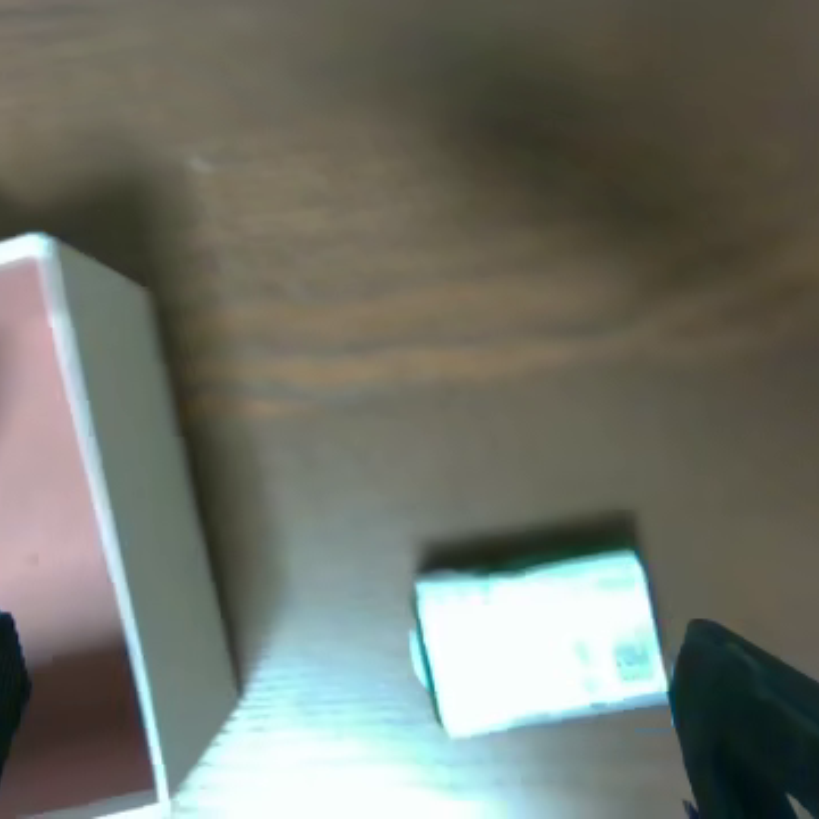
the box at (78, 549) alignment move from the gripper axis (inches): 4.6 left, 4.9 down
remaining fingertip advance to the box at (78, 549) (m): 0.201
